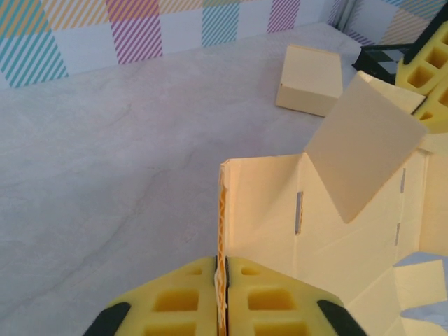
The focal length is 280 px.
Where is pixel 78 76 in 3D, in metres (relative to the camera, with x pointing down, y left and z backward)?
(-0.161, 0.246, -0.475)

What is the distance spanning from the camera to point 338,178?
104 mm

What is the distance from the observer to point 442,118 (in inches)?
5.95

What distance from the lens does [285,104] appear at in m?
0.462

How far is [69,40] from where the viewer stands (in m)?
0.437

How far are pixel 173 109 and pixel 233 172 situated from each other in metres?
0.371

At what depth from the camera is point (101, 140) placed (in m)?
0.387

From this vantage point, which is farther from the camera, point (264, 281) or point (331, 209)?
point (331, 209)

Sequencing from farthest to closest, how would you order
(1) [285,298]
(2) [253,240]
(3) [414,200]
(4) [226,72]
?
(4) [226,72] > (3) [414,200] > (2) [253,240] > (1) [285,298]

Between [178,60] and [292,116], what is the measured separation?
252 mm

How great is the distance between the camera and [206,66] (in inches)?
20.99

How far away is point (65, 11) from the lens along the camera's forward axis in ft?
1.337

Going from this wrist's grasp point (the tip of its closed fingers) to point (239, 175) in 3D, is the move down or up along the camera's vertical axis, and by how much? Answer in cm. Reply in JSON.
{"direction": "up", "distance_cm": 3.3}

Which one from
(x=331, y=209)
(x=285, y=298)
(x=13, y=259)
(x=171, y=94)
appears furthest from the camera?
(x=171, y=94)

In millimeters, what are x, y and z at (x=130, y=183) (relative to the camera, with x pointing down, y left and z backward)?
(18, 112, -346)

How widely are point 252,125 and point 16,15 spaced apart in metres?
0.371

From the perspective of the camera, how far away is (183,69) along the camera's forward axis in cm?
51.7

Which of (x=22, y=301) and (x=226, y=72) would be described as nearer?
(x=22, y=301)

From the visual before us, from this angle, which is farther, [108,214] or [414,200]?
[108,214]

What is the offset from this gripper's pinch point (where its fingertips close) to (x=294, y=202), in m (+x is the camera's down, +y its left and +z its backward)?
(-0.020, -0.032, -0.027)

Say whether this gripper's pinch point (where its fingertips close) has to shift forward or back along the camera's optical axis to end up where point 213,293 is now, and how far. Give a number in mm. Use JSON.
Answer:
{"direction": "back", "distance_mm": 26}

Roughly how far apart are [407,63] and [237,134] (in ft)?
0.897

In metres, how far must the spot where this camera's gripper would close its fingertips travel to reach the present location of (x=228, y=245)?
0.009

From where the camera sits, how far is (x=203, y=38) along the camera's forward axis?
56.5 centimetres

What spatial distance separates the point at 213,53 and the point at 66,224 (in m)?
0.427

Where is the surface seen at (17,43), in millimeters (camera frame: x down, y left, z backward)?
(-186, 300, -403)

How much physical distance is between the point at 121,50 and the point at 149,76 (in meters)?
0.067
